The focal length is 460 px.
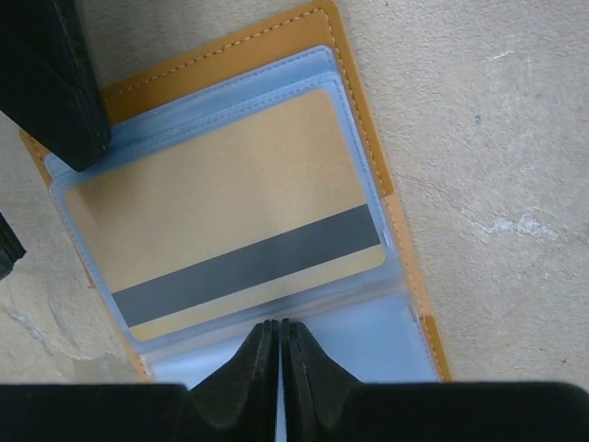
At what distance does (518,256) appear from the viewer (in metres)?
0.144

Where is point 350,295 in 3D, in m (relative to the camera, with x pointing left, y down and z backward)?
(-0.018, 0.024, -0.147)

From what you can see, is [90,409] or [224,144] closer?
[90,409]

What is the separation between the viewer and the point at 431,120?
13.6 centimetres

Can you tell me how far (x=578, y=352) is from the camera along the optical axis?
15.0 cm

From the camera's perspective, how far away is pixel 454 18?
129mm

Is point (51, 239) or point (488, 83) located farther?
point (51, 239)

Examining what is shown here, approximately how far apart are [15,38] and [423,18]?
106mm

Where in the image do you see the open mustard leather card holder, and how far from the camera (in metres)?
(296,26), 0.130 metres

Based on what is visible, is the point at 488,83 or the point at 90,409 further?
the point at 488,83

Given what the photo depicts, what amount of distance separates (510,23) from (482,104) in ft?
0.074

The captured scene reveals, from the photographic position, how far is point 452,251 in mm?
145

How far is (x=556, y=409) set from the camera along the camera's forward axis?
33mm

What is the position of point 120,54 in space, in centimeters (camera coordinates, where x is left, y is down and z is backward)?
(5.3, -5.0, -13.7)

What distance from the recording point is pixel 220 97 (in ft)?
0.436

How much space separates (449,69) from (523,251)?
6.0 cm

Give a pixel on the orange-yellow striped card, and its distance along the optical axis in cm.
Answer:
(222,212), 14.2 cm

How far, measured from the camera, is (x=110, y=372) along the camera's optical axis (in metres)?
0.165

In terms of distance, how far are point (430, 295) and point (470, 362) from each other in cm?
2.8
